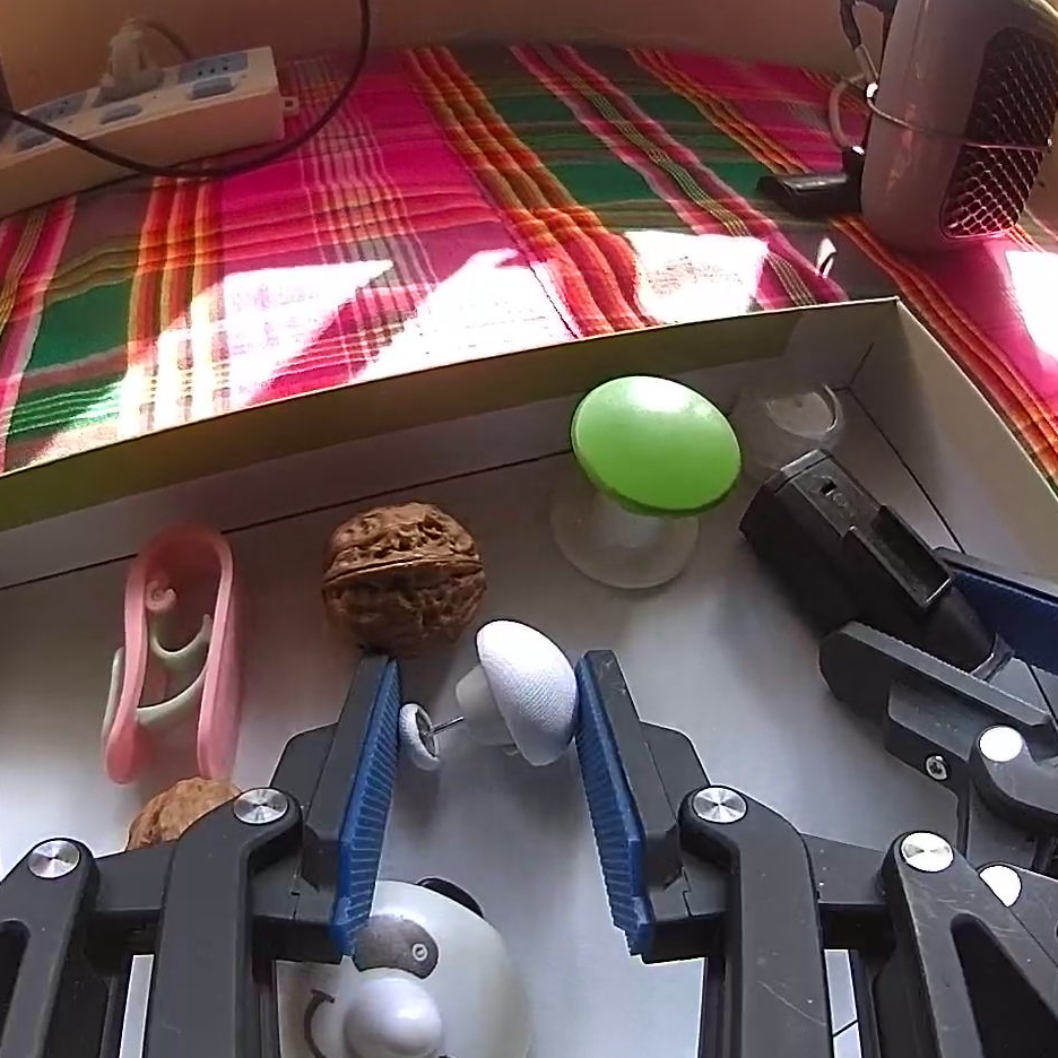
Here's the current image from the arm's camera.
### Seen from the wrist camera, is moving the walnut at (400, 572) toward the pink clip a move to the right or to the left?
Left.

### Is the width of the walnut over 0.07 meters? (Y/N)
N.

